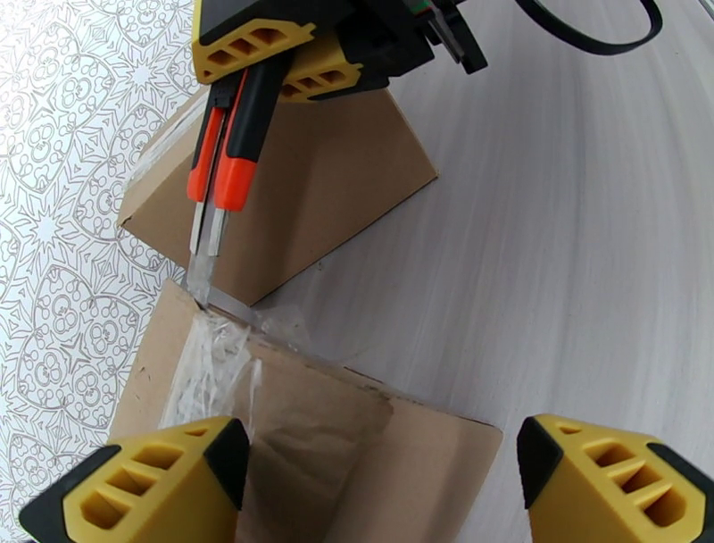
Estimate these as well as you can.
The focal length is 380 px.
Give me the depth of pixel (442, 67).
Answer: About 0.405 m.
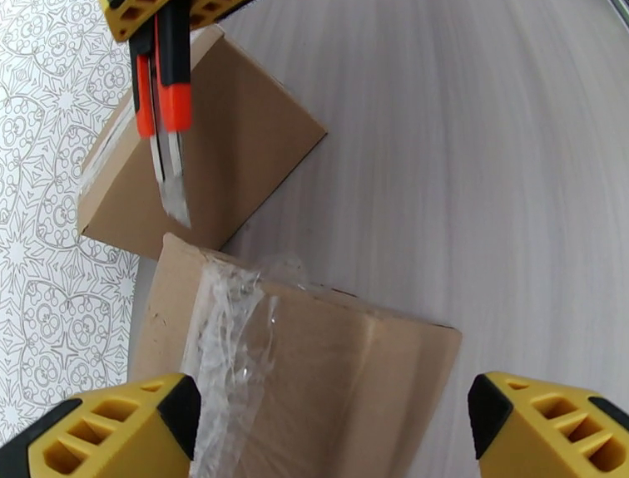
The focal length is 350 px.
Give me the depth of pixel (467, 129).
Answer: About 0.271 m.
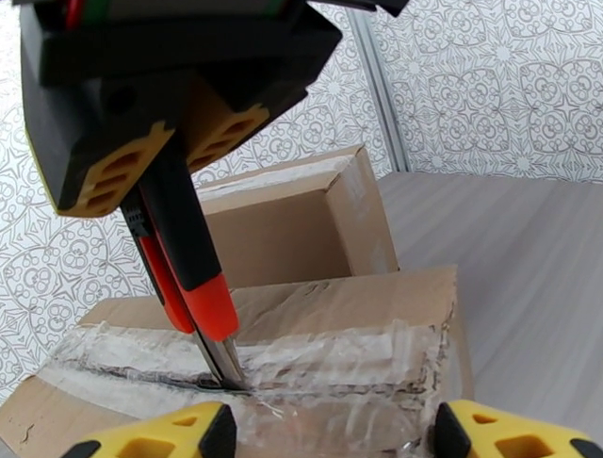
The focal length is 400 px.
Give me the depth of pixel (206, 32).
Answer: About 0.056 m.
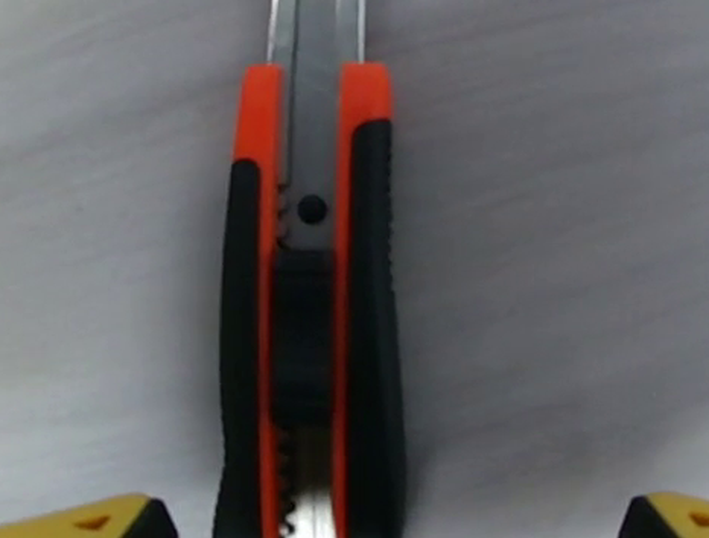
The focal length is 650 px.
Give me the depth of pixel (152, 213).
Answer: About 0.131 m.
